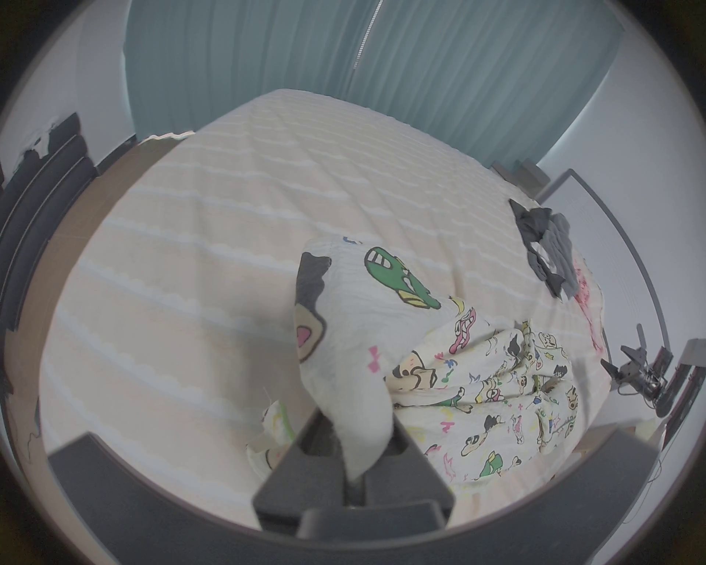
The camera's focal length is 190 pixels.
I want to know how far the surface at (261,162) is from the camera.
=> The surface at (261,162) lies at roughly 29.1cm from the camera.
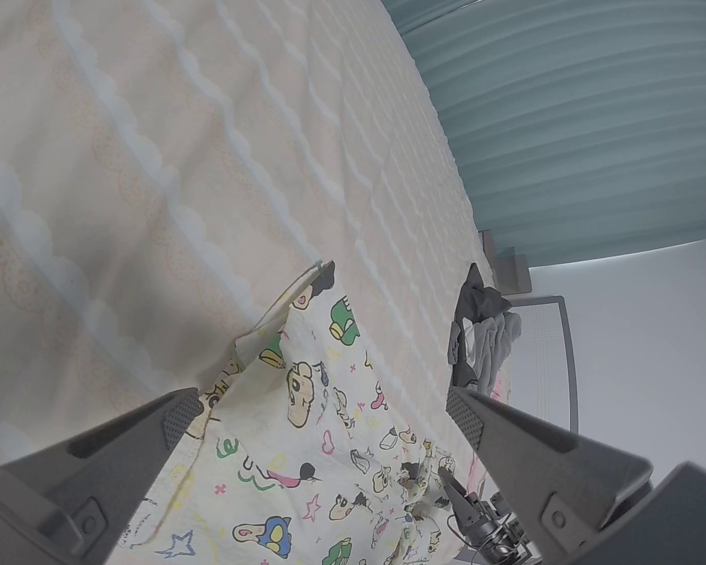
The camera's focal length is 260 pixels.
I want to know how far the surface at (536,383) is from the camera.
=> The surface at (536,383) lies at roughly 121.3cm from the camera.
